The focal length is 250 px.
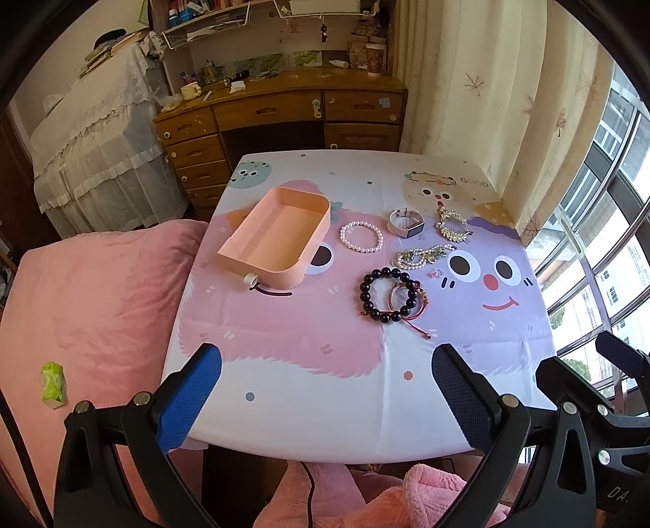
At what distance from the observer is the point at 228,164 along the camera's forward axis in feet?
3.697

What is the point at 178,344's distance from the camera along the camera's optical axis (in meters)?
0.342

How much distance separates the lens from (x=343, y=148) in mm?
1053

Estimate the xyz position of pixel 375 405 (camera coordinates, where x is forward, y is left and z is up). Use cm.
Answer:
(28.8, -6.6, -16.7)

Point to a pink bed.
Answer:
(81, 309)

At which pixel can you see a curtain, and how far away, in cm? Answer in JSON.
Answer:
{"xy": [488, 102], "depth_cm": 40.1}

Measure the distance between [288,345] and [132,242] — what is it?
0.687 meters

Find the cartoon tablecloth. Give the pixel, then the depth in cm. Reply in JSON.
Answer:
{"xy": [325, 386], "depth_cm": 30.5}

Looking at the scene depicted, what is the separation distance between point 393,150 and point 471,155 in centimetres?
54.7

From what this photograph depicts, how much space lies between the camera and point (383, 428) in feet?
0.886

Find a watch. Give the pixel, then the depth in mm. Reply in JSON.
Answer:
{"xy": [406, 223], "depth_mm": 448}

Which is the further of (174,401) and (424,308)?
(424,308)

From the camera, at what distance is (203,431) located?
0.889ft

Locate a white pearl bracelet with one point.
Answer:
[362, 237]

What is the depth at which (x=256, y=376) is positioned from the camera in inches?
12.40

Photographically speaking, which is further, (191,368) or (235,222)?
(235,222)

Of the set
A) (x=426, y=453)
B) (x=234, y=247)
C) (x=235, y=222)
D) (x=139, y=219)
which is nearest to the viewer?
(x=426, y=453)

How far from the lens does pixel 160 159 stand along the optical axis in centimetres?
105.9

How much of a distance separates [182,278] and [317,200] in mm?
448

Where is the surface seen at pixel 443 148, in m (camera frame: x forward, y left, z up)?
(0.581, -0.339, 0.359)

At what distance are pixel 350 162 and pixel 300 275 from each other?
34.6 cm

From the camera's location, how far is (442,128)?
0.540 metres

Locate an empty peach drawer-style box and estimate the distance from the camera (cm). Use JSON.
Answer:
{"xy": [280, 240], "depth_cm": 43.6}
